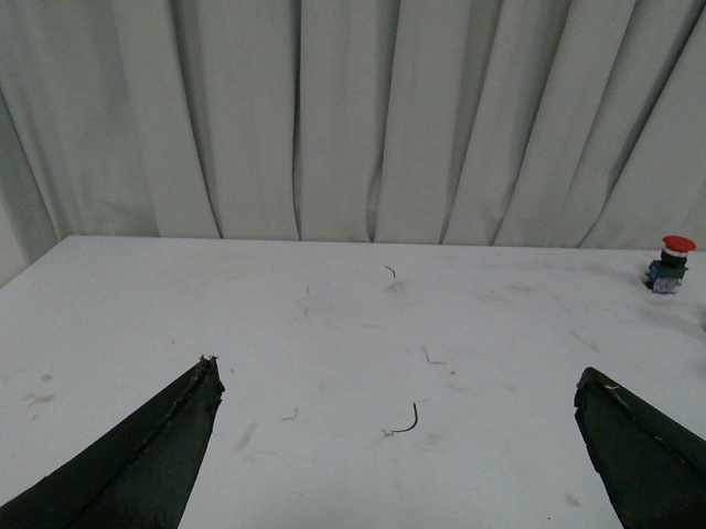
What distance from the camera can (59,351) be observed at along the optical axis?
0.469 meters

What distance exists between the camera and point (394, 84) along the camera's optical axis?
0.552 meters

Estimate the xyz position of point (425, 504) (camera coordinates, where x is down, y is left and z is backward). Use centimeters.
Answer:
(18.0, -5.5, -33.6)

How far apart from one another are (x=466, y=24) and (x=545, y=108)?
0.149 metres

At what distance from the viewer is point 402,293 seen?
585mm

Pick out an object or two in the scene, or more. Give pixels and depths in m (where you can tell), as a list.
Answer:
- red-capped switch (670,263): 0.589 m
- wire scrap (416,418)

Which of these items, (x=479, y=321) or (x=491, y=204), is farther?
(x=491, y=204)

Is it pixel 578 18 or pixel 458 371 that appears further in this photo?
pixel 578 18

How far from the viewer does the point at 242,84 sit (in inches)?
21.70

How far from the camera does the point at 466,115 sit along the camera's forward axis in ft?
1.914

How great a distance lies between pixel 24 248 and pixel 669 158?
2.985 feet

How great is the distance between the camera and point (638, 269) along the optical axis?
666 millimetres

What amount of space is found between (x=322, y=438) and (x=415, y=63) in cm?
44.1

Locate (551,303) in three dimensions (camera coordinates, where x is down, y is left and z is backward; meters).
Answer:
(0.044, -0.261, -0.579)

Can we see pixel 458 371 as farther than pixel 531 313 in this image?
No

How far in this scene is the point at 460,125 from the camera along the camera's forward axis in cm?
59.1

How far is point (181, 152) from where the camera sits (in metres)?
0.598

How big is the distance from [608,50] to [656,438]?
583 mm
